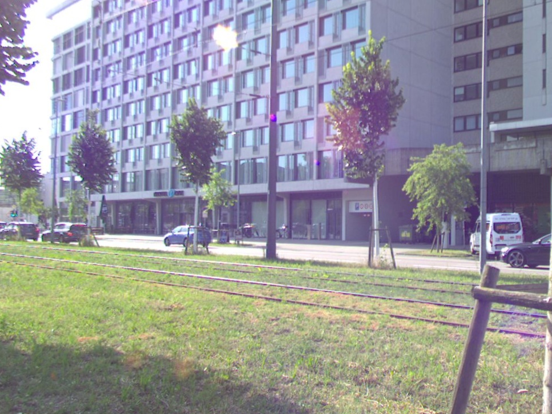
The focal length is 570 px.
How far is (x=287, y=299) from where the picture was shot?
10.2 meters

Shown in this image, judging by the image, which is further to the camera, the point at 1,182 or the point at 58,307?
the point at 1,182

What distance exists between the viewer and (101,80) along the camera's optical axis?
79.2 meters

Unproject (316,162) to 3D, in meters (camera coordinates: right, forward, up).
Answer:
(3.56, 48.43, 3.69)

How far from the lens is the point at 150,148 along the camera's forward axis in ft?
228

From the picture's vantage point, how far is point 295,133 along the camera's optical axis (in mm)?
50681

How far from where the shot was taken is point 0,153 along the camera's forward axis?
4010 centimetres

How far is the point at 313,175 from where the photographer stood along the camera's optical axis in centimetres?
4861

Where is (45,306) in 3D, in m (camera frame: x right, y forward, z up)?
(-3.68, 9.95, -1.58)

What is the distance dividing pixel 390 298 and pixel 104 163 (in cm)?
2546

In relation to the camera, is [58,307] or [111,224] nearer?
[58,307]

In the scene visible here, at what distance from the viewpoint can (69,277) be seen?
14.6 m

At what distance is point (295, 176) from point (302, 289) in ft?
130

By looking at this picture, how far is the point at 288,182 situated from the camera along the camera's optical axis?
168 feet

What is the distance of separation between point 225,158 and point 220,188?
10.5 m

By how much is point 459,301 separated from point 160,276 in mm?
8064

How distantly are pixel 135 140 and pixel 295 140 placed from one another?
95.2 feet

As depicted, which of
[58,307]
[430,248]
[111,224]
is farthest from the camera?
[111,224]

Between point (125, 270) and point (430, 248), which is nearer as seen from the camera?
point (125, 270)

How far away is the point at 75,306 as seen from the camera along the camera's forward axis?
32.9 feet

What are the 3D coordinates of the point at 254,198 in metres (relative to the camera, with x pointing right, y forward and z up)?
(-1.96, 57.90, 0.82)

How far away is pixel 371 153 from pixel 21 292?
9721 millimetres

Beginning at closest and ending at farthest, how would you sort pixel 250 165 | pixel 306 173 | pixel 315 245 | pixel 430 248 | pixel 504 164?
pixel 504 164
pixel 430 248
pixel 315 245
pixel 306 173
pixel 250 165
